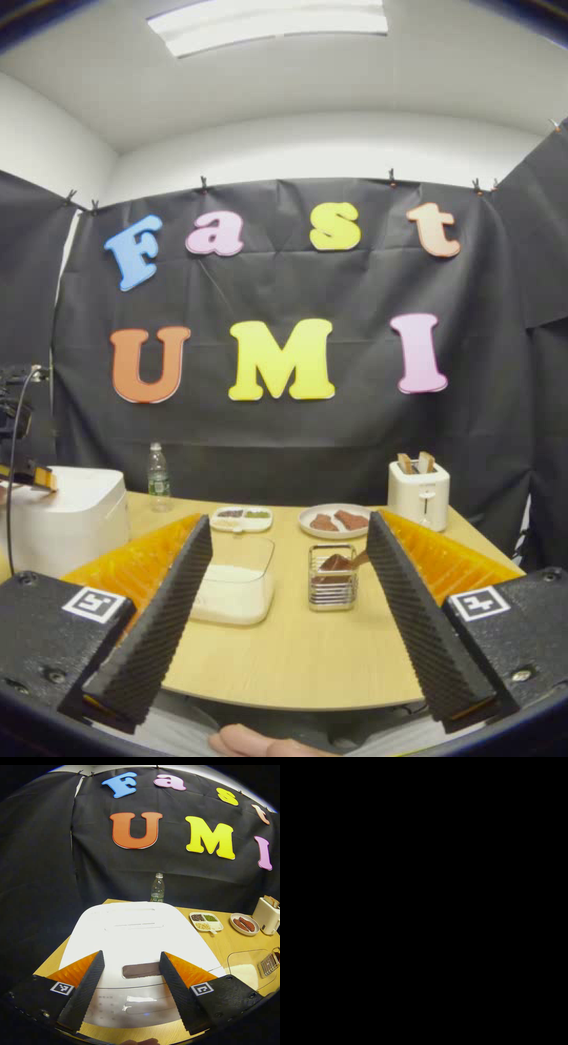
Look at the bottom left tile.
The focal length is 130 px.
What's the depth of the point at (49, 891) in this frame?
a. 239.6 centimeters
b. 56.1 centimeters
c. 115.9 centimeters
b
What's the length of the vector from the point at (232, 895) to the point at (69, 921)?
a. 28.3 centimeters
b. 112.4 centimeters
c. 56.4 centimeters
b
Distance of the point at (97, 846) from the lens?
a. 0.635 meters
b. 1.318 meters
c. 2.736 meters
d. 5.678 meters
a
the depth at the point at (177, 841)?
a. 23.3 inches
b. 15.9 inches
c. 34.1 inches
a
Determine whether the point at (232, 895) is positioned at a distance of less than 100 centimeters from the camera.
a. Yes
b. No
a
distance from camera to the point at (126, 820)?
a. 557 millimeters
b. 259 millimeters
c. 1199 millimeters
a
